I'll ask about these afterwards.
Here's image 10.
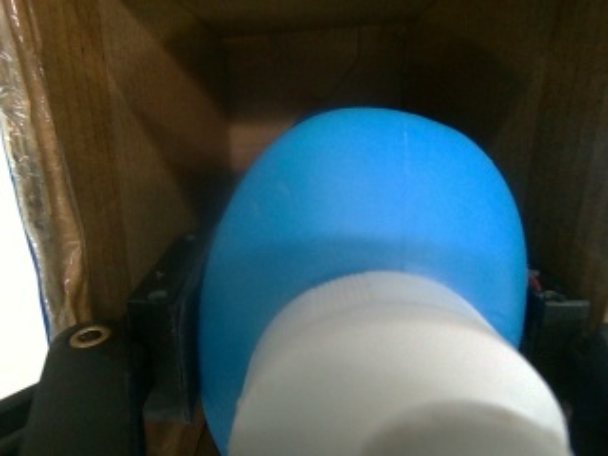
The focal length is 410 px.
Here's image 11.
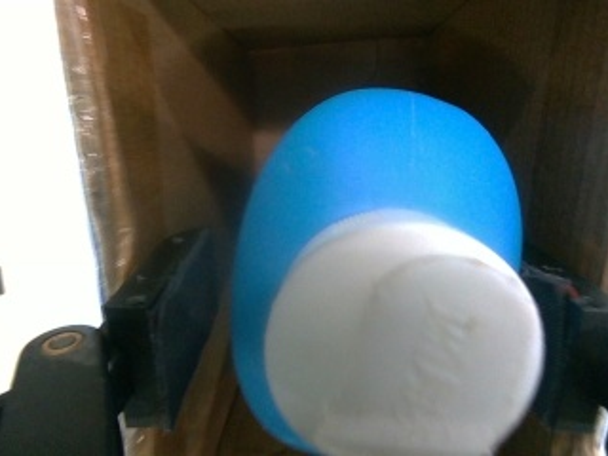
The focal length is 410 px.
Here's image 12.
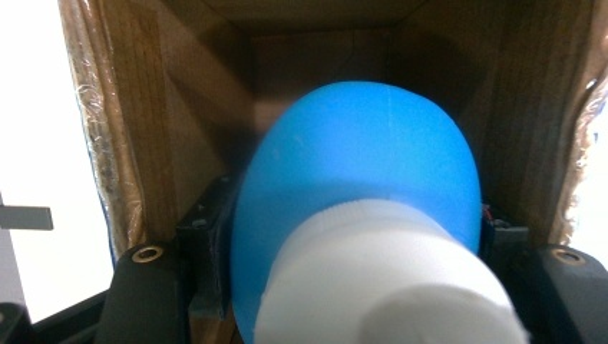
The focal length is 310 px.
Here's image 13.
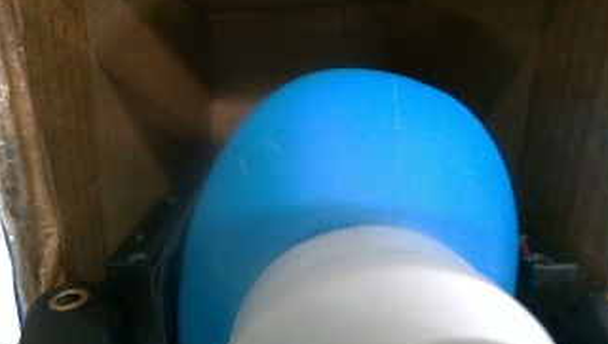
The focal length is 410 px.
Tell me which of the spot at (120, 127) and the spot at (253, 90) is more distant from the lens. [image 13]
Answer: The spot at (253, 90).
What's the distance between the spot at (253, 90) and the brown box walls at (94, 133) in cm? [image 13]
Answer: 15.0 centimeters.
